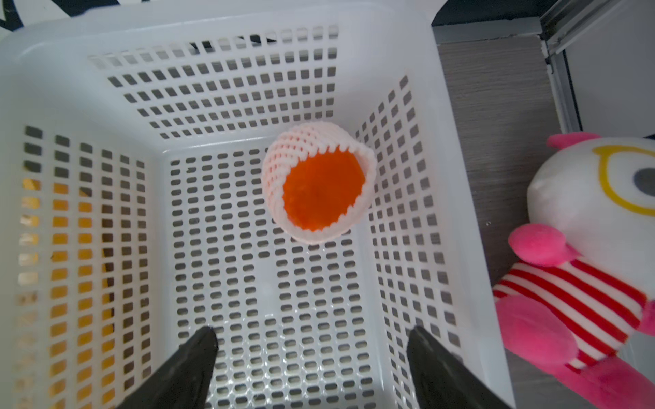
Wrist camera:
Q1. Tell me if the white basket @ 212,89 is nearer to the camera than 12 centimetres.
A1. no

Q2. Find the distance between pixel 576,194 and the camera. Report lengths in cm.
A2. roughly 17.1 centimetres

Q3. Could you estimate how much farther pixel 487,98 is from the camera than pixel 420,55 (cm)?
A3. roughly 10.9 centimetres

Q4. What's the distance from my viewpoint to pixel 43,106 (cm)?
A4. roughly 14.3 centimetres

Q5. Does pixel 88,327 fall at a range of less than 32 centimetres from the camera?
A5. yes

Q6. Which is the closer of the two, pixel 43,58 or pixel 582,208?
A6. pixel 43,58

